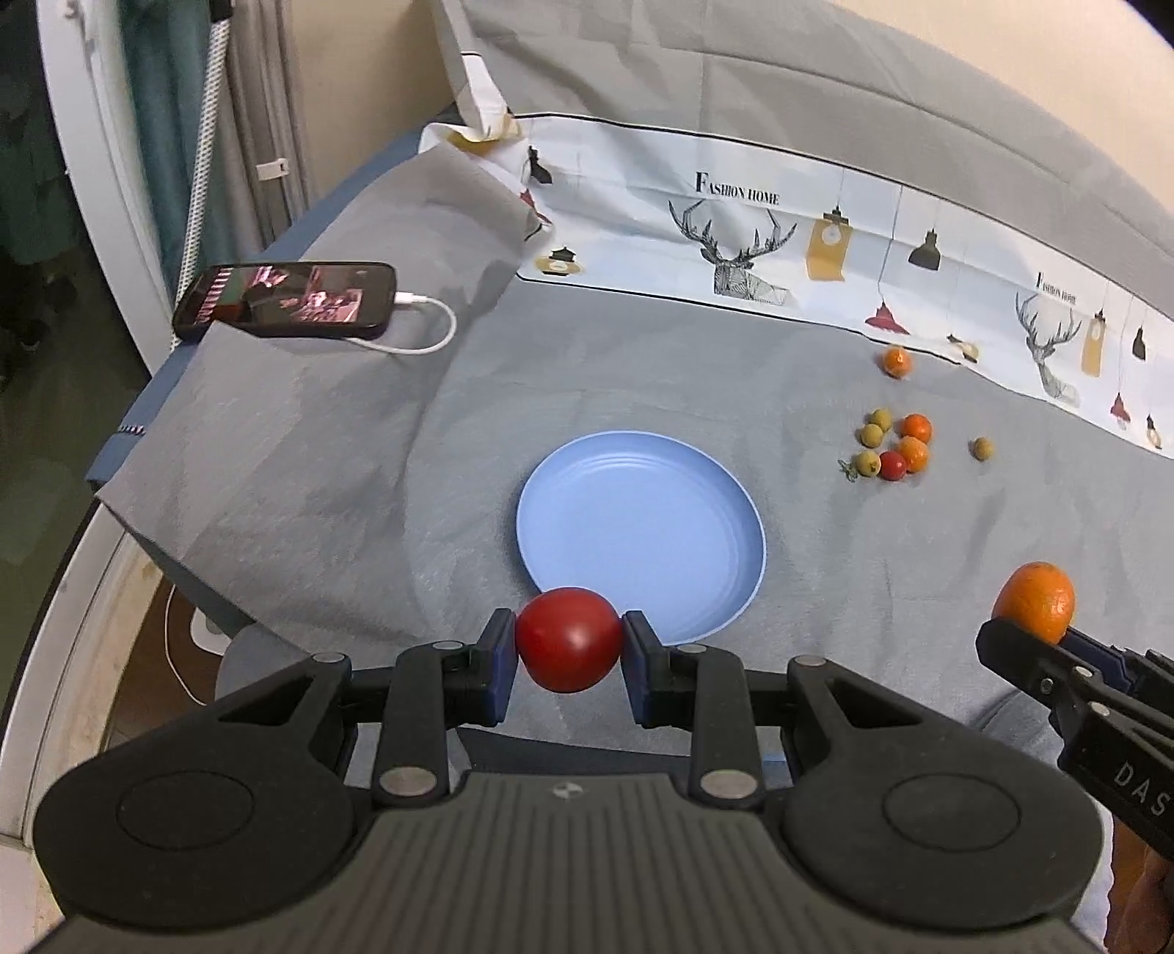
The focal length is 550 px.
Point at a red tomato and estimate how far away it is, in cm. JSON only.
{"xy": [569, 638], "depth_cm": 13.4}
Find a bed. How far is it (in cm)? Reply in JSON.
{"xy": [309, 455], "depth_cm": 28.3}
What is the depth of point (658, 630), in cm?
39.2
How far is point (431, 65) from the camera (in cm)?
71.4
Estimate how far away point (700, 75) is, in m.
0.55
